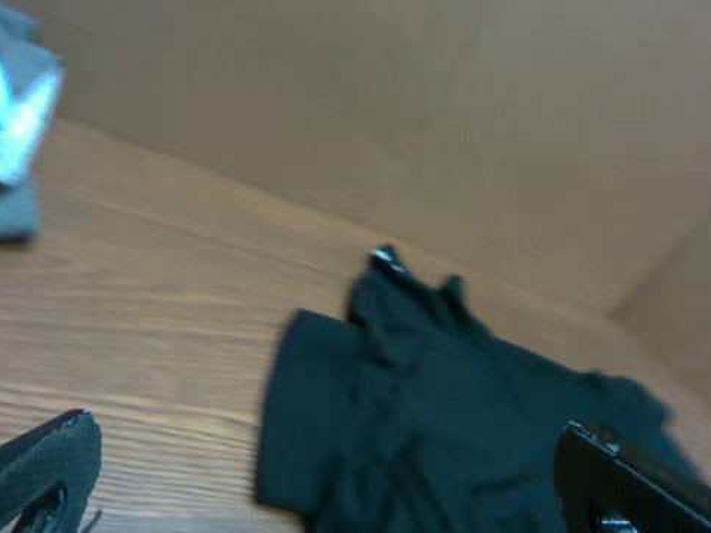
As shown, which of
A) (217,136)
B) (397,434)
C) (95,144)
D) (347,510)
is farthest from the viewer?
(217,136)

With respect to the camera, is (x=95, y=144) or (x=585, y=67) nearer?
(x=95, y=144)

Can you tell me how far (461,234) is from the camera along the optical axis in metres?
0.786

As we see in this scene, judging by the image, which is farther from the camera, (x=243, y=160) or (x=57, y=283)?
(x=243, y=160)

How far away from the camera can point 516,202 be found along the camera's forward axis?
77.9 cm

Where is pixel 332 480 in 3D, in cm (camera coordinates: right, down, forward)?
(-1.5, 13.2, 29.6)

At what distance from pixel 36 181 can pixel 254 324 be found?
222 millimetres

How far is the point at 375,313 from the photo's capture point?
1.620ft

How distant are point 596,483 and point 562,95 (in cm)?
70.9

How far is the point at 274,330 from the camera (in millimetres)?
404

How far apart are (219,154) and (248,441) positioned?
391 millimetres

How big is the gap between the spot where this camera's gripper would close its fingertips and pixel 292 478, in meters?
0.221

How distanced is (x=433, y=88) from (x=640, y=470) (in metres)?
0.606

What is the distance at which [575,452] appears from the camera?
0.297 feet

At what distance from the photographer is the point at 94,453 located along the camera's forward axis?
92mm

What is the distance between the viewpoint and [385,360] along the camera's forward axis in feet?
1.444

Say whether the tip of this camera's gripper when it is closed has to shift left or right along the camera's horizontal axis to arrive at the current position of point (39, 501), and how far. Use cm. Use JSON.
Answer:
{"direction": "left", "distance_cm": 4.7}

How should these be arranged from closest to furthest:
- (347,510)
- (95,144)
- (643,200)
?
(347,510)
(95,144)
(643,200)

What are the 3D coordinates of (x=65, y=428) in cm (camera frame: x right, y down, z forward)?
(-5.1, 2.9, 8.1)

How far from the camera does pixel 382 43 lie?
56.5 cm

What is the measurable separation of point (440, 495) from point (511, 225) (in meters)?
0.574

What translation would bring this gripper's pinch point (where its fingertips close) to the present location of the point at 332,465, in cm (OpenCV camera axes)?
(-1.0, 9.6, 21.9)

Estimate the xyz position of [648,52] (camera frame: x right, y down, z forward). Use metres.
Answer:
(0.409, -0.300, 0.690)

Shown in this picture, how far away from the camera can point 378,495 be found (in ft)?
0.921

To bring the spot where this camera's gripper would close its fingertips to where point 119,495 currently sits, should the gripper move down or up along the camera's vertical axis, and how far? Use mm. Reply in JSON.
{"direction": "down", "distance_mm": 80}

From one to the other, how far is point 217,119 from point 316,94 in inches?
4.80

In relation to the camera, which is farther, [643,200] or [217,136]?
[643,200]
